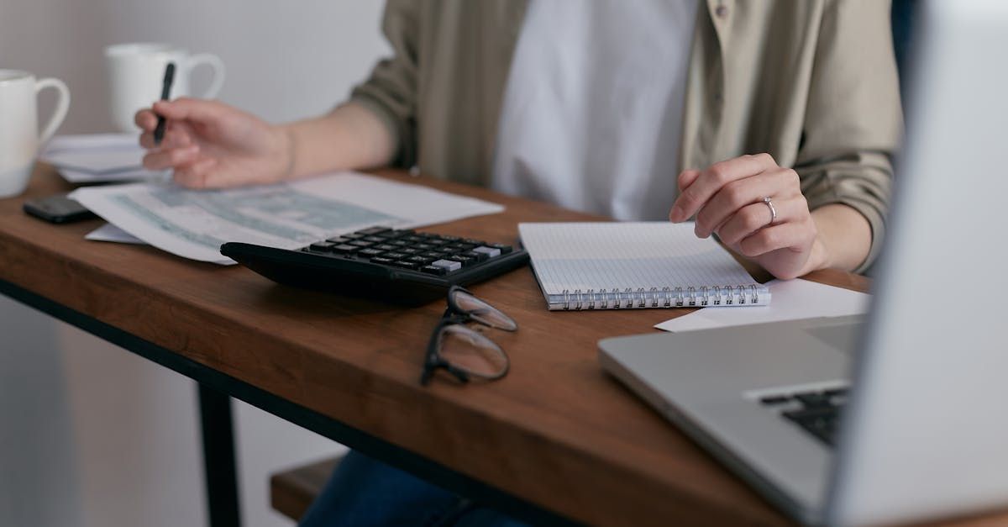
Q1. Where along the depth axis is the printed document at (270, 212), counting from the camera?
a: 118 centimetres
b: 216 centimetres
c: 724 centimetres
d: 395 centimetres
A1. a: 118 centimetres

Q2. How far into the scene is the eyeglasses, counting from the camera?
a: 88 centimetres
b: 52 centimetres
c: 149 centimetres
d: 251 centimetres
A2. a: 88 centimetres

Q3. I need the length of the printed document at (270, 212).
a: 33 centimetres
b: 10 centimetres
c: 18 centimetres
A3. a: 33 centimetres

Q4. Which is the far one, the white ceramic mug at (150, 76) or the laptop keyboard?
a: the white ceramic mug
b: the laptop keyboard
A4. a: the white ceramic mug

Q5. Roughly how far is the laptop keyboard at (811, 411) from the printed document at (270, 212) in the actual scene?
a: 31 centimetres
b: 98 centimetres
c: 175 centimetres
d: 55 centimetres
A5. d: 55 centimetres

